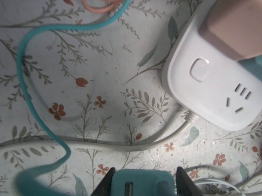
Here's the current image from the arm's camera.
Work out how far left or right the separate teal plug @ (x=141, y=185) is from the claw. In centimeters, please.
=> Something like 0.2 cm left.
